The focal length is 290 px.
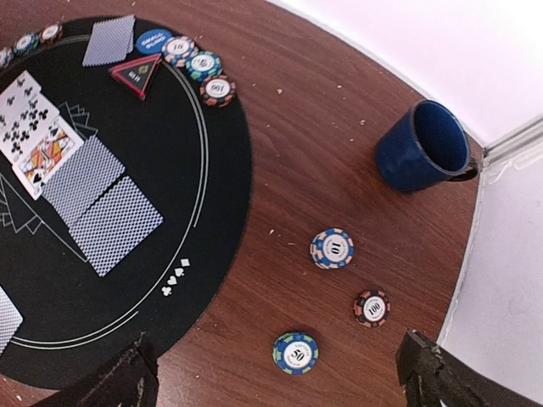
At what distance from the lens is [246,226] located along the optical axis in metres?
0.280

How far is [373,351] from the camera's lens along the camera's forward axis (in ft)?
0.889

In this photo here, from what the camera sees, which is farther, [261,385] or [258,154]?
[258,154]

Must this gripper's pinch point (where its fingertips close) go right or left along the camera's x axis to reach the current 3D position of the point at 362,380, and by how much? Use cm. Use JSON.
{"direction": "right", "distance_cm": 9.2}

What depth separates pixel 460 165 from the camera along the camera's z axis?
269mm

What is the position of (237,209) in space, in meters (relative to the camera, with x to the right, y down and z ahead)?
(-0.037, 0.008, 0.281)

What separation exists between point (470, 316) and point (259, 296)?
0.994 feet

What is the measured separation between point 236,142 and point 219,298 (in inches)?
6.35

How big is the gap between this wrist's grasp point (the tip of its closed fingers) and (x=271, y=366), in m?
0.187

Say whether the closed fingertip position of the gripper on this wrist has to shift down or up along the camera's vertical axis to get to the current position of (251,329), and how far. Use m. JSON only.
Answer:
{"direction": "down", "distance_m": 0.066}

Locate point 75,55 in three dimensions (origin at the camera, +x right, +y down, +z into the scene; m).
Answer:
(-0.268, -0.196, 0.288)

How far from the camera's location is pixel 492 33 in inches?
10.57

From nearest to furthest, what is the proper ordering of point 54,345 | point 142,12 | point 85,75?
point 54,345 → point 85,75 → point 142,12

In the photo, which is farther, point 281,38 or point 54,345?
point 281,38

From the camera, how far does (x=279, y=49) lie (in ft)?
1.171

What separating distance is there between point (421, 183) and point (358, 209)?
0.077 meters

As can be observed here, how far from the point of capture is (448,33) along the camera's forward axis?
12.29 inches

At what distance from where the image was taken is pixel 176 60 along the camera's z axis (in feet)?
1.008

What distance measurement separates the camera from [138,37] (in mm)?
314

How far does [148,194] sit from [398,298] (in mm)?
290

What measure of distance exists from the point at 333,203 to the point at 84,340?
294 millimetres

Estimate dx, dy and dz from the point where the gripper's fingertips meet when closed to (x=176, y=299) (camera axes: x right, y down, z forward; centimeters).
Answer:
(-9.3, 3.6, 15.2)

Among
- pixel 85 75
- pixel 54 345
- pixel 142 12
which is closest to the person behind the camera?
pixel 54 345

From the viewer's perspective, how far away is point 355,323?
0.905 ft

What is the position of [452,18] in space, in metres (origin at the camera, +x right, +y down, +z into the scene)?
(0.244, -0.252, 0.289)

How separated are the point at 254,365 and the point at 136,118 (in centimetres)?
28.4
